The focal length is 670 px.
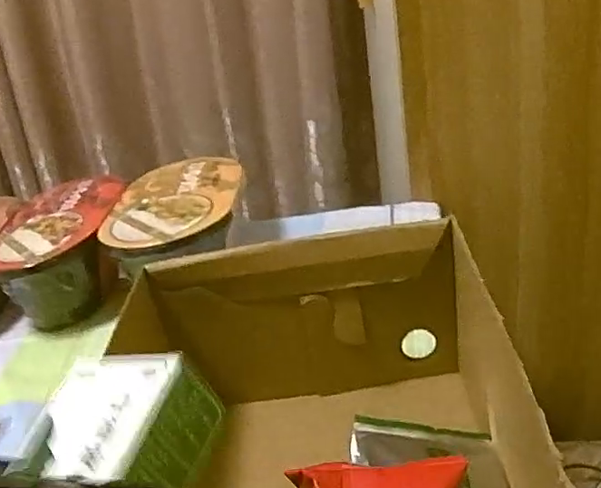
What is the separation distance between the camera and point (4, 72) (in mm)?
1496

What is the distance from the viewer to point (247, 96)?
1.576m

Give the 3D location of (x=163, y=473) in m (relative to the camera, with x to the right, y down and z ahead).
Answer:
(-0.042, 0.068, 0.195)

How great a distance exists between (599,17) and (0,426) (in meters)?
0.712

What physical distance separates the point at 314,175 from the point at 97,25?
639mm

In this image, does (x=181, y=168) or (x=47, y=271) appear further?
(x=181, y=168)

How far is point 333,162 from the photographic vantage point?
5.362 ft

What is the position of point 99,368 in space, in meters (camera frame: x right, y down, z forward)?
(-0.068, 0.040, 0.221)

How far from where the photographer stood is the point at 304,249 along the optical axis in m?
0.445

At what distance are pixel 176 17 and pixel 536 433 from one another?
4.685 feet

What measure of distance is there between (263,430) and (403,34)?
434mm

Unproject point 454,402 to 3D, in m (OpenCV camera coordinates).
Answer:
(0.109, 0.111, 0.466)

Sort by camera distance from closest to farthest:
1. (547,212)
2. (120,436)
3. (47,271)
(120,436)
(47,271)
(547,212)

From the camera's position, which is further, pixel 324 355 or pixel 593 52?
pixel 593 52

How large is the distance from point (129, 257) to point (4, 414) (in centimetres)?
17.6

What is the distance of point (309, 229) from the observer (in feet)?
2.459

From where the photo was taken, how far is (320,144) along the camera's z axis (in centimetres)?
161.5

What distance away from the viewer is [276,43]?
150.8 cm

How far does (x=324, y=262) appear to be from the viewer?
1.472 feet

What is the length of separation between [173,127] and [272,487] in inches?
52.28

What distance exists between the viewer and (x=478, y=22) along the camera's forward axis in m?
0.676

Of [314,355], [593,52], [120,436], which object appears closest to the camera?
[120,436]

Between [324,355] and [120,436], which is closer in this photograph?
[120,436]
